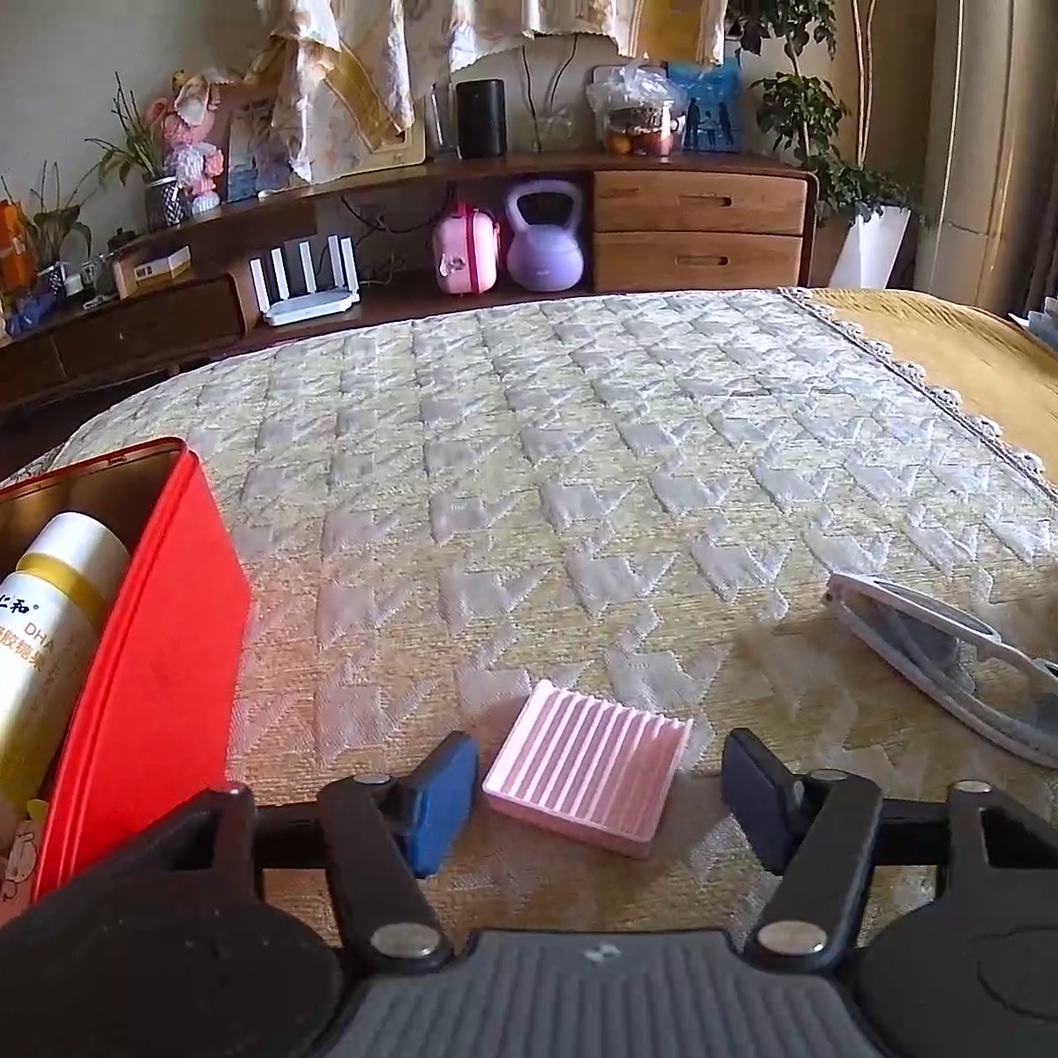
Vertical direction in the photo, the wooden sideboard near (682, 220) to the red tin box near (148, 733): down.
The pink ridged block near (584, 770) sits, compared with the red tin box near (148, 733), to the right in the photo.
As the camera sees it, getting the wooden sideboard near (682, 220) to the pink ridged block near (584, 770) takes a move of 0.187 m left, 0.851 m down and 1.137 m back.
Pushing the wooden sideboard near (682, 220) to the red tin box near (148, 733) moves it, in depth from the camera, closer
